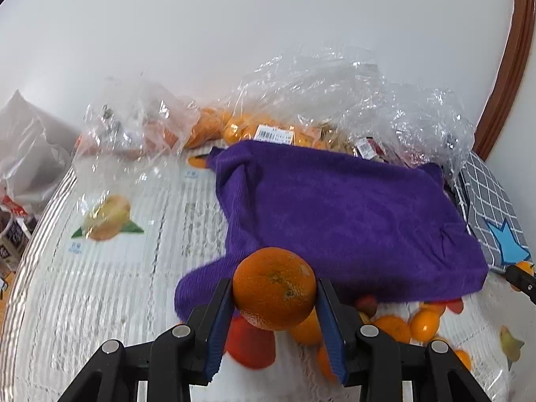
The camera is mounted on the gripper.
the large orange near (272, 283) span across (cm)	3.8
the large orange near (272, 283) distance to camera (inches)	4.1
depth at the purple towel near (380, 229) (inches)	11.4
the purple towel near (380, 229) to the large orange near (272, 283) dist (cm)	23.1
